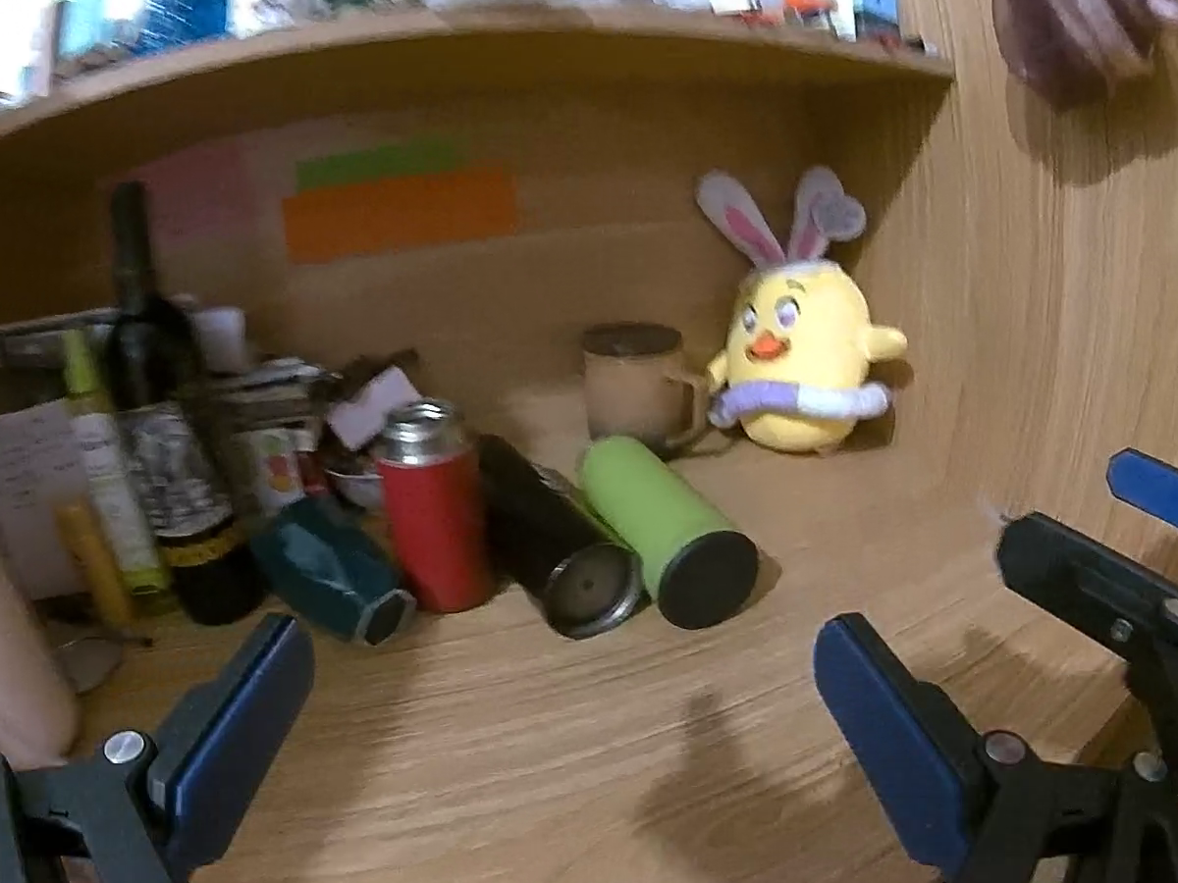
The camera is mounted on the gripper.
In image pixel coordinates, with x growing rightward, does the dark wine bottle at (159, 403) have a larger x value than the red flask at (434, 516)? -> no
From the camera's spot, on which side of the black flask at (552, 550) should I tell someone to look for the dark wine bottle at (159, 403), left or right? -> left
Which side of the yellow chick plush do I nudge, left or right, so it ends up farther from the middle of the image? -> left
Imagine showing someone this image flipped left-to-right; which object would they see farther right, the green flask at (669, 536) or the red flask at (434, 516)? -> the red flask
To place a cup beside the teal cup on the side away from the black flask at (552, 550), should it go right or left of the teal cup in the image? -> left
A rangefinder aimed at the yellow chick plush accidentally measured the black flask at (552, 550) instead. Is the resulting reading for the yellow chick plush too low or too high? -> too low
